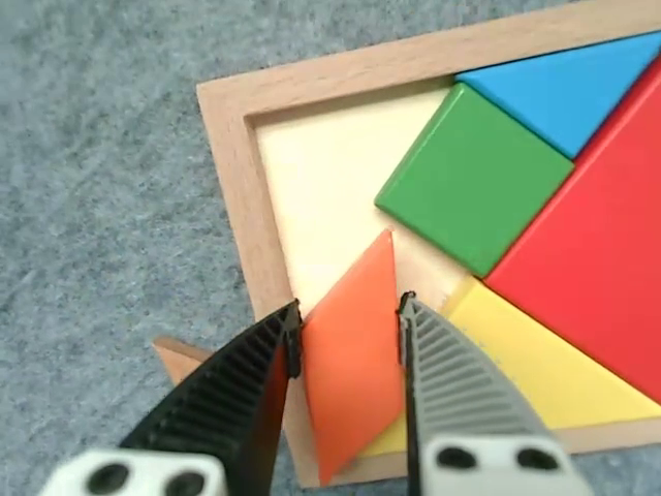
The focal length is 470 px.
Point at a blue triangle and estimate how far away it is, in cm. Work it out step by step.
Pixel: (567, 89)
Opposite edges: (558, 53), (579, 152)
Size in pixels = sqrt((579 - 558)^2 + (152 - 53)^2) = 101 px
Physical size: about 2.3 cm
Depth = focal length * physical size / size in pixels = 470 * 2.3 / 101 = 10.7 cm
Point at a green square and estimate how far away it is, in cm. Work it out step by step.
Pixel: (475, 176)
Opposite edges: (430, 241), (517, 122)
Size in pixels = sqrt((517 - 430)^2 + (241 - 122)^2) = 147 px
Physical size: about 3.5 cm
Depth = focal length * physical size / size in pixels = 470 * 3.5 / 147 = 11.2 cm
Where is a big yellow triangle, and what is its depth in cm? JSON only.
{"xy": [547, 372], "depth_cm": 12.8}
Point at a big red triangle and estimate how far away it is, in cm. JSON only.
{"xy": [589, 279], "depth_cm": 12.0}
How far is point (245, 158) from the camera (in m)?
0.118
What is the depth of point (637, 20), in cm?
10.5
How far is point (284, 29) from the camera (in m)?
0.118
